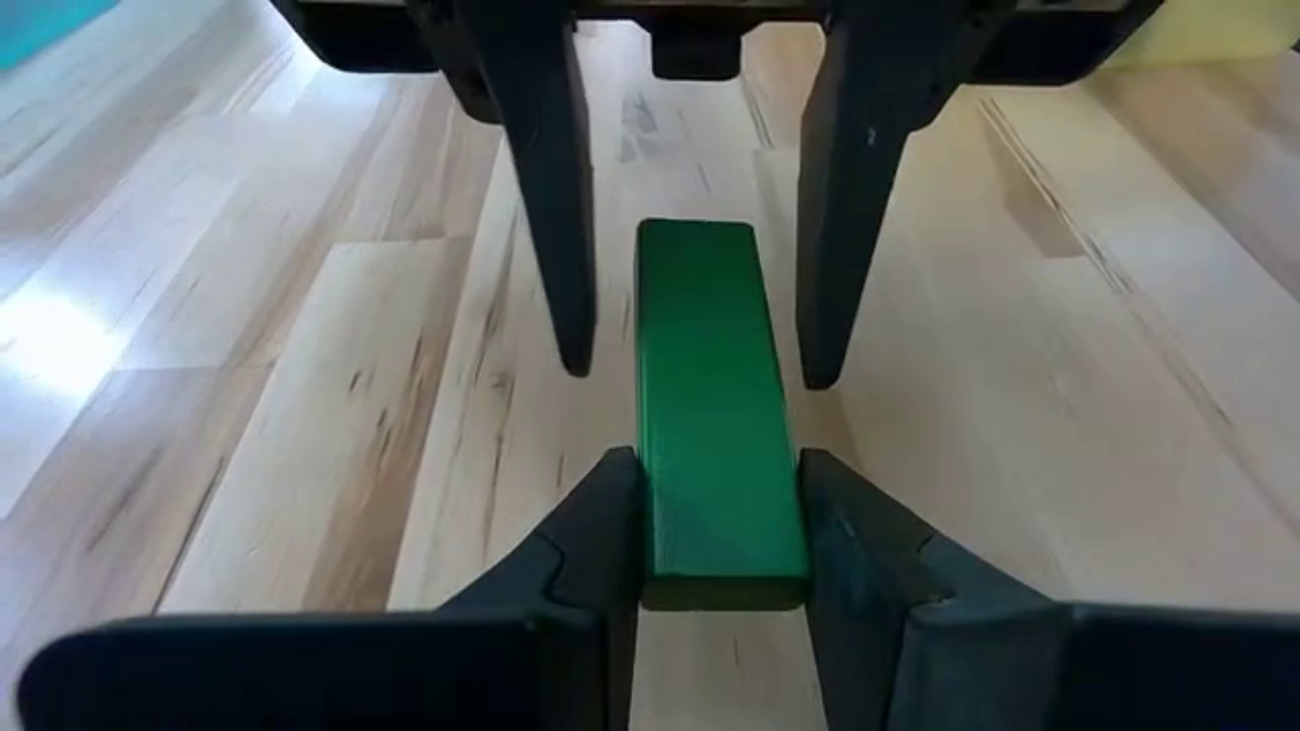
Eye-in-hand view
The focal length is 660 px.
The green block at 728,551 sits 9.1 centimeters from the camera.
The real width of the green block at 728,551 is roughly 2.3 centimeters.
